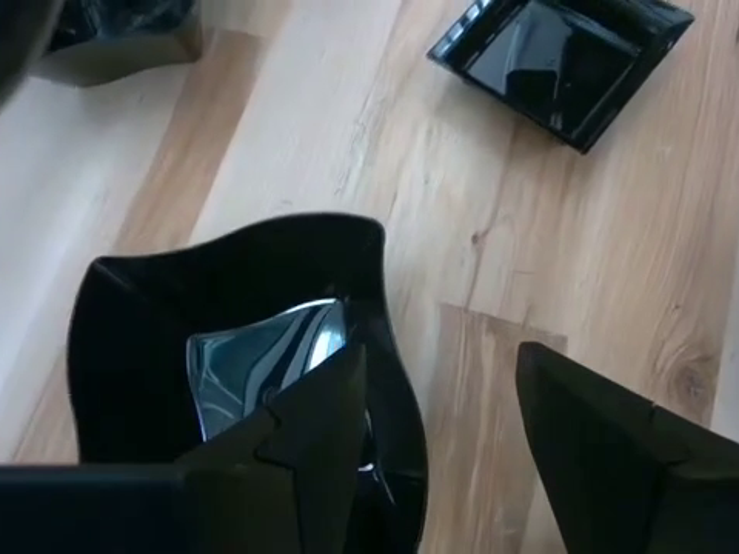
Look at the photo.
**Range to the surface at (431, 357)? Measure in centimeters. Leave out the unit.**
15.4

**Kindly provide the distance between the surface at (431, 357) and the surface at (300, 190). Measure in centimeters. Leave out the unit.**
7.4

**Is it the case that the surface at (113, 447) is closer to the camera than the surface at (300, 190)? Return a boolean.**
true

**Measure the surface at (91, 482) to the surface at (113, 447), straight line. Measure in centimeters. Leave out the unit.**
11.2

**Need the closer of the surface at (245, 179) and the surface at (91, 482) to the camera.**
surface at (91, 482)

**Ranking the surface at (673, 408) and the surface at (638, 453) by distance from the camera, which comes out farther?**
surface at (673, 408)

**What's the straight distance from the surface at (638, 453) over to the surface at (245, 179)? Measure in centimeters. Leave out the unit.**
15.5

